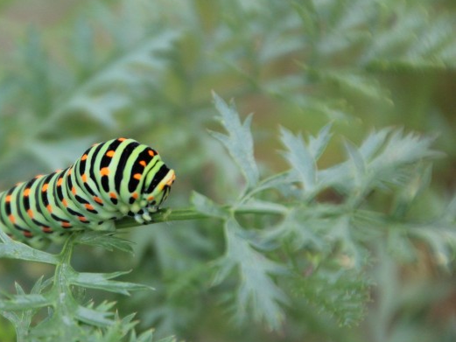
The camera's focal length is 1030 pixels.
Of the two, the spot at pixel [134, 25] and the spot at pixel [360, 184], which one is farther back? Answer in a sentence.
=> My answer is the spot at pixel [134, 25].
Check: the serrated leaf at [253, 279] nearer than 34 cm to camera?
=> Yes.
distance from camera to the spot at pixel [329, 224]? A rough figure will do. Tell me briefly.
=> Maybe 18 cm.
